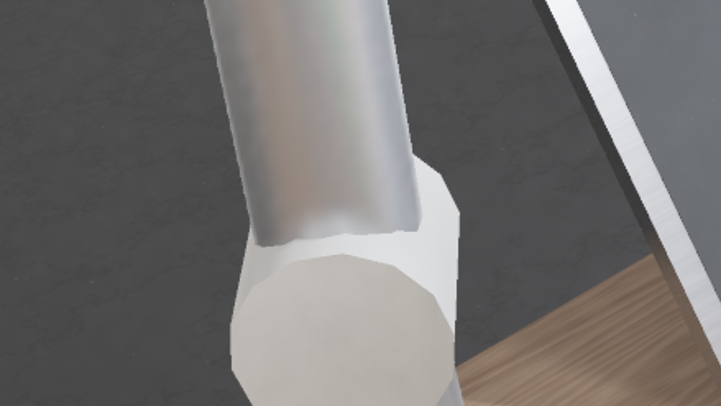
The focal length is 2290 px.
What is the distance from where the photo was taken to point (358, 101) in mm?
545

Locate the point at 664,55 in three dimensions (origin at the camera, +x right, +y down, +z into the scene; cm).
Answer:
(9.0, -4.4, 68.0)

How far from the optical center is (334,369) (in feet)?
1.857

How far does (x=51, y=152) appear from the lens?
2439 mm

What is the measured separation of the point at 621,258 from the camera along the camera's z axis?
1.986 m

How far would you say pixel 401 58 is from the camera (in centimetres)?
244.6

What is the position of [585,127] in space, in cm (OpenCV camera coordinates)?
(21.7, -7.3, 221.4)

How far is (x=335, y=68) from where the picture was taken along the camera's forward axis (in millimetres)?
538

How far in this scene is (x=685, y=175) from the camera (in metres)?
0.678

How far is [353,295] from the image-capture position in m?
0.555

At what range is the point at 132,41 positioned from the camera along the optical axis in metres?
2.652
